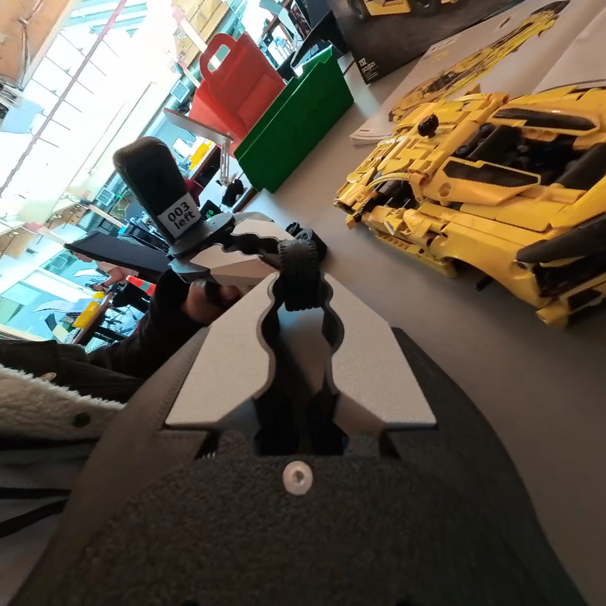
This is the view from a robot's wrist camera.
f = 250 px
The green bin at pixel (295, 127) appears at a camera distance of 538 mm.
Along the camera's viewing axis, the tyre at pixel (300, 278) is 140 mm out.
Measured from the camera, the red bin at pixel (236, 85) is 920 mm away.
